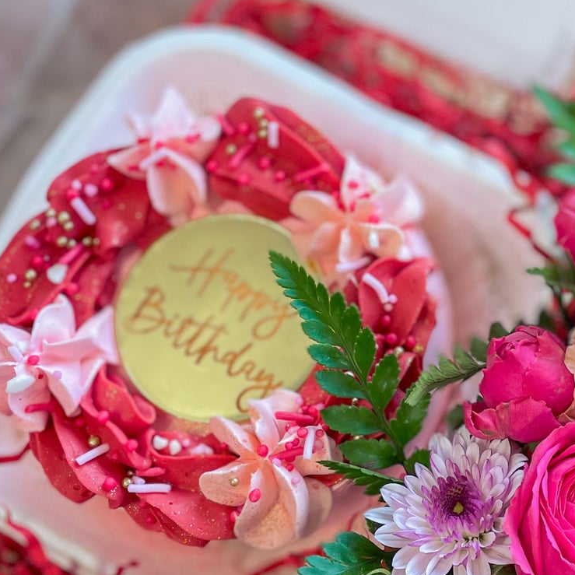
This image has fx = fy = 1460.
The physical width of the gold chocolate disc seen at (x=209, y=319) comes out to five centimetres.
The gold chocolate disc seen at (x=209, y=319) appears at a camera distance of forty-one centimetres.
